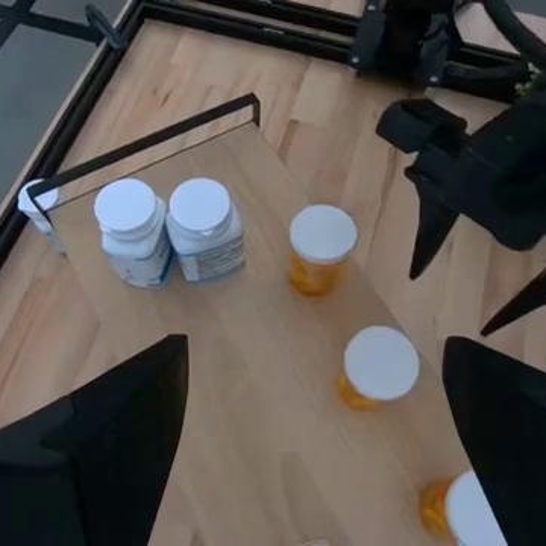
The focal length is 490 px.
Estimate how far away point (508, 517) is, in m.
0.084
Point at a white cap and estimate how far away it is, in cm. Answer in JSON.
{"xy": [379, 351], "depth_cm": 29.9}
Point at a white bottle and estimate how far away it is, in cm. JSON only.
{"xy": [131, 207], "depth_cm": 31.2}
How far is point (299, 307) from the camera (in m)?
0.378
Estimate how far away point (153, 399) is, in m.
0.082
